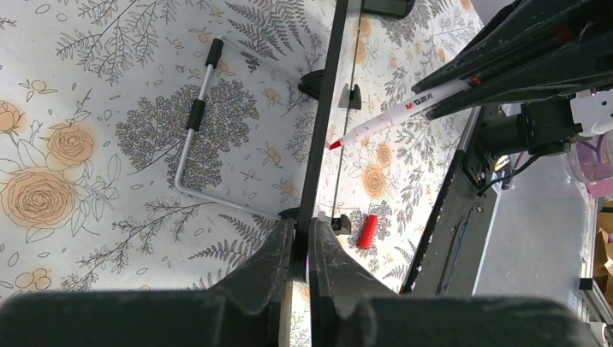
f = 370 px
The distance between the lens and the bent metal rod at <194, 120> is 309 mm.
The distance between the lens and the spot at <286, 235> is 117 mm.
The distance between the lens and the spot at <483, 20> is 797 mm.
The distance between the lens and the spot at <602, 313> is 828 mm.
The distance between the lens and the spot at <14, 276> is 223 mm.
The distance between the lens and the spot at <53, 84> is 256 mm.
